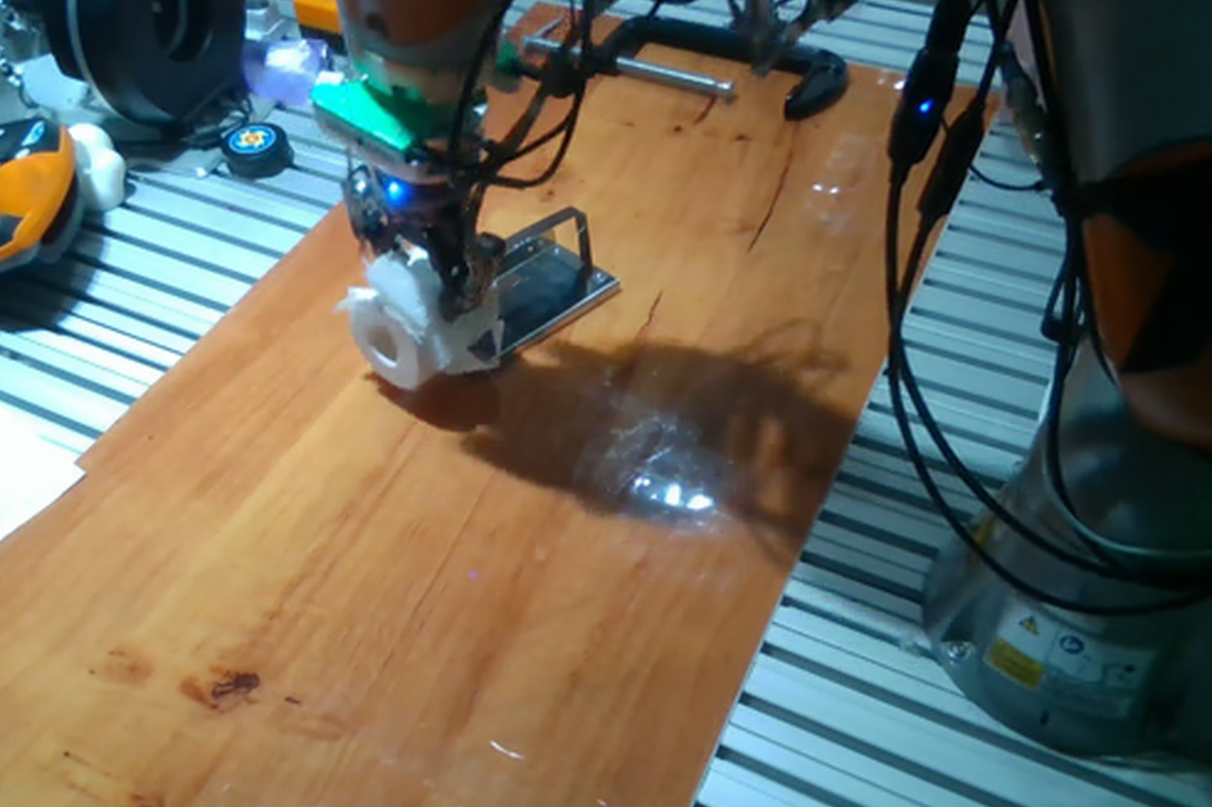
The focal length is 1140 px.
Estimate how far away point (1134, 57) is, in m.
0.471
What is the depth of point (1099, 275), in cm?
51.3
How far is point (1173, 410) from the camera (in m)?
0.512
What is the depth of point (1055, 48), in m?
0.505
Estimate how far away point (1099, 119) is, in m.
0.492
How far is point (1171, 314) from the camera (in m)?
0.493
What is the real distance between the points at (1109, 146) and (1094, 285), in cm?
6.2
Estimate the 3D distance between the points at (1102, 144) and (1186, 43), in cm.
5.1
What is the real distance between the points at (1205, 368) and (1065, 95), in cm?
13.6
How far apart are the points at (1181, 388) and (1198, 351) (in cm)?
2.0
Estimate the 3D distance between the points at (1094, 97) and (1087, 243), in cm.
6.4
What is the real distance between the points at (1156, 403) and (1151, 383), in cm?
1.0
